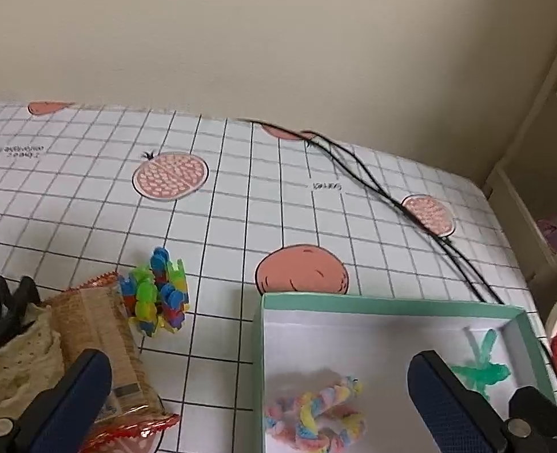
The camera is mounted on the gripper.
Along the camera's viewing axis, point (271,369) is 0.192 meters out.
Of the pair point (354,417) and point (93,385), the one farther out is point (354,417).
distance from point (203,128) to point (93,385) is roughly 0.308 meters
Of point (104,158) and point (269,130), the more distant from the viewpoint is point (269,130).
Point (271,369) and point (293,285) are 0.068 meters apart.
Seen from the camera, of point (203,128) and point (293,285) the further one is point (203,128).
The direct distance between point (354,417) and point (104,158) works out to 0.290 meters.
